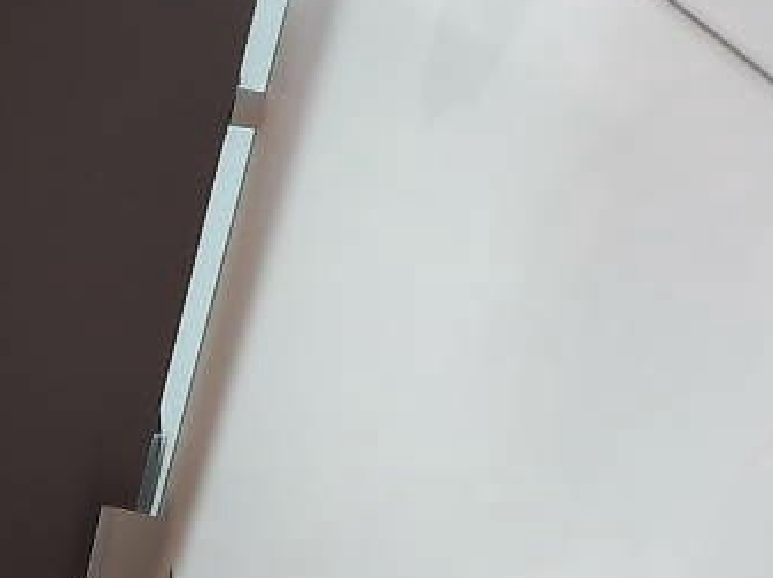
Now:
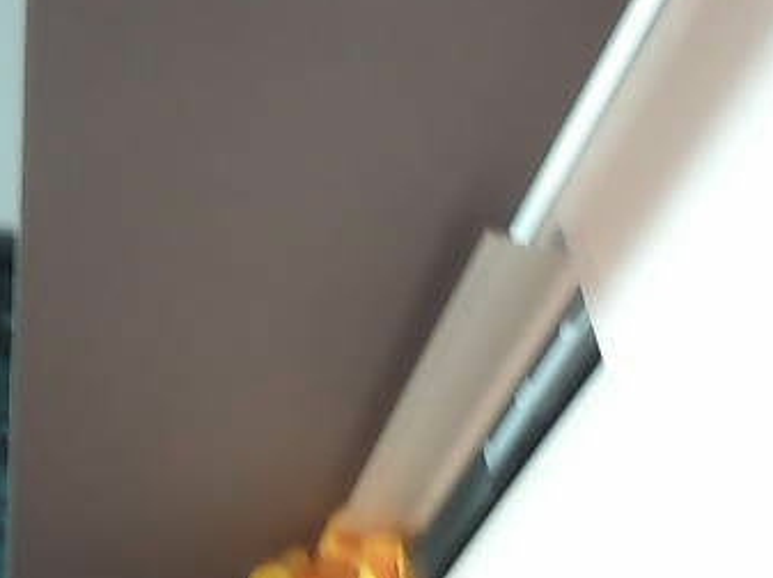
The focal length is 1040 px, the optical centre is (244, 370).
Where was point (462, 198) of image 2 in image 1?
[86, 480]
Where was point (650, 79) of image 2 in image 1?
[199, 392]
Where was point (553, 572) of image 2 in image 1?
out of view
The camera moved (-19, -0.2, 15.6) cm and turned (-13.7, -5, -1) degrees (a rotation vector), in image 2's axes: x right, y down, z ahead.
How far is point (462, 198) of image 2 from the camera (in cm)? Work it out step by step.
Match in image 1: (86, 480)
Lens distortion: small
Without the rotation = (86, 480) rotated by (13.7, 5, 1) degrees = (178, 228)
Disparity in x = 178 - 462 = -284 px
Pixels from centre = 178 - 244 = -66 px
Depth = (focal length * move right - pixels from centre * move ahead) / disparity = (1040 * (-19) - (-66) * 15.6) / (-284) = (-19760 - (-1029.6)) / (-284) = -18730.4 / (-284) = 66.0 cm
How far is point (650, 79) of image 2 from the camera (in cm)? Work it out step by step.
Match in image 1: (199, 392)
Lens distortion: small
Without the rotation = (199, 392) rotated by (13.7, 5, 1) degrees = (292, 140)
Disparity in x = 292 - 650 = -358 px
Pixels from centre = 292 - 244 = 48 px
Depth = (focal length * move right - pixels from centre * move ahead) / disparity = (1040 * (-19) - 48 * 15.6) / (-358) = (-19760 - 748.8) / (-358) = -20508.8 / (-358) = 57.3 cm
